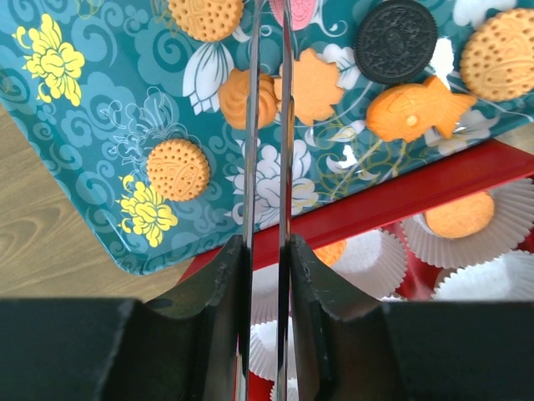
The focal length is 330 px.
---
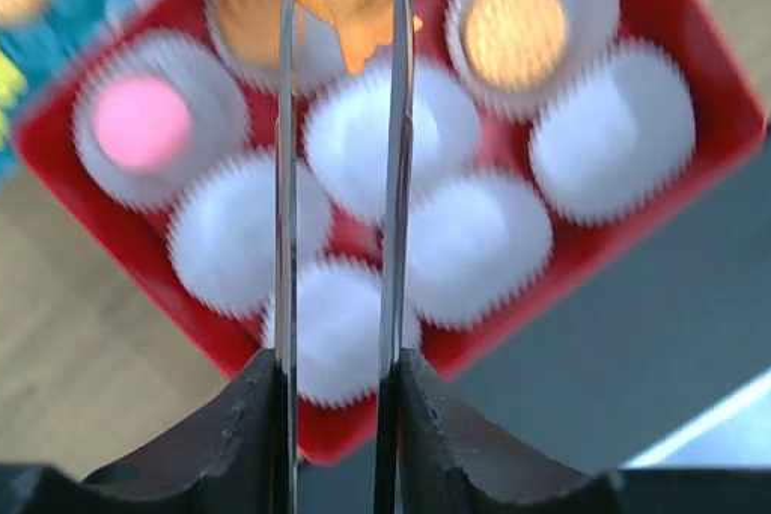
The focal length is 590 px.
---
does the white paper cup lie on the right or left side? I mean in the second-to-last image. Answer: Right
